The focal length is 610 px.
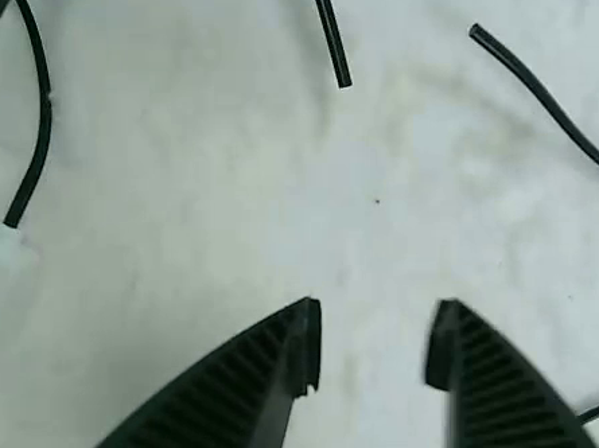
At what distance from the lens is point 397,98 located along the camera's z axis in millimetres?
216

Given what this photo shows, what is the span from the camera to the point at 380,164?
22.0cm

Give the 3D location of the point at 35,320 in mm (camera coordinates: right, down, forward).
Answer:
(-107, 40, 258)

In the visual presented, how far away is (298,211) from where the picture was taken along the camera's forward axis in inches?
9.01

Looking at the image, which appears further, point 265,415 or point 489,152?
point 489,152

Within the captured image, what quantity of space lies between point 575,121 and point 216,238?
138 millimetres

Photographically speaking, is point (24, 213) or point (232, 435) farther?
point (24, 213)

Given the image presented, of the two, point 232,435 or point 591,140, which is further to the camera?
point 591,140

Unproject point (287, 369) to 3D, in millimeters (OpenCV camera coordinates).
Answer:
(-2, 28, 116)

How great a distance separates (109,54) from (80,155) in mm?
40

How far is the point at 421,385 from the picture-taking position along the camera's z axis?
23.1 centimetres

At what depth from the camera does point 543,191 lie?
211 mm

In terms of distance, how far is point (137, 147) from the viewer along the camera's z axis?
0.778ft

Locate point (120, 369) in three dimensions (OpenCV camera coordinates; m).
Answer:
(-0.073, 0.059, 0.254)

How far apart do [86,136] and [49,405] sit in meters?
0.115

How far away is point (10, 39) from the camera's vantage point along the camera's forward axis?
240mm

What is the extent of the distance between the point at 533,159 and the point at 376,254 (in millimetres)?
66

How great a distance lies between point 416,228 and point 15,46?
0.538ft

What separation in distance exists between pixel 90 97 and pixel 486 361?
0.605 feet

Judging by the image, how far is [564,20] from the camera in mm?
203

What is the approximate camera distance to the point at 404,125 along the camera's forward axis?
0.712ft
